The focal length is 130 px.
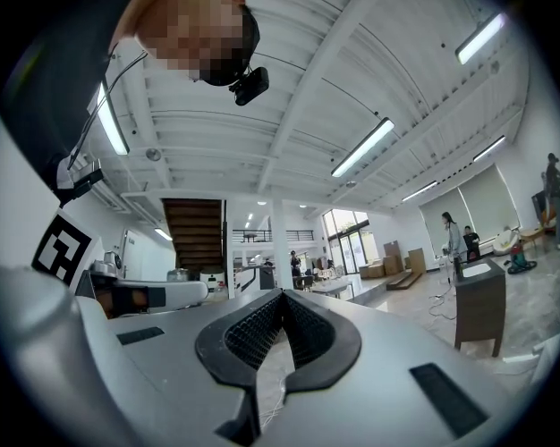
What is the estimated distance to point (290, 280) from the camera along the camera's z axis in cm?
220.0

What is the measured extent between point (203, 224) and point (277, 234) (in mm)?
1747

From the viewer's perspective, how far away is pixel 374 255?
486.4cm

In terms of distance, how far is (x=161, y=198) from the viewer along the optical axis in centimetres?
213.1

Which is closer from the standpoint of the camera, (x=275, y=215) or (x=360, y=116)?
(x=360, y=116)

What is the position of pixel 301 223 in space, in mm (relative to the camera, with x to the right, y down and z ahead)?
(1032, 23, 6296)

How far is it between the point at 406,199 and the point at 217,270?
17.583 ft

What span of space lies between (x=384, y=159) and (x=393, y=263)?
13.325 feet

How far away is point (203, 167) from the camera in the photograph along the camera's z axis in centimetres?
195.0

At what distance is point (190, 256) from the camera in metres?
3.125

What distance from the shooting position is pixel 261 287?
2398 mm

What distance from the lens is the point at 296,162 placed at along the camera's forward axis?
2157 millimetres

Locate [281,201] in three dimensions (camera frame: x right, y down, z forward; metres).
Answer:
(0.026, -0.446, 2.720)

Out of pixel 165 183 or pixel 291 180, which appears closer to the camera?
pixel 165 183

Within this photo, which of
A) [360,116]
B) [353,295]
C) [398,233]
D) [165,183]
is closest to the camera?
[360,116]

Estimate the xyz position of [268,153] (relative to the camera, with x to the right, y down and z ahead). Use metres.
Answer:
(-0.166, -1.033, 1.850)

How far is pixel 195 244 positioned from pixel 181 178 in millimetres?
1722

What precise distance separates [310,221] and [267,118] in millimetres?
5401

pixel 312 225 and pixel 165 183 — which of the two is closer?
pixel 165 183

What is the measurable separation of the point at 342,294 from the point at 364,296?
0.586 metres

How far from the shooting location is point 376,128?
122.2 centimetres

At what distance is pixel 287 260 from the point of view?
7.621 feet

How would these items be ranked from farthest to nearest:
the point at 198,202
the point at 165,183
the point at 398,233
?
the point at 398,233, the point at 198,202, the point at 165,183
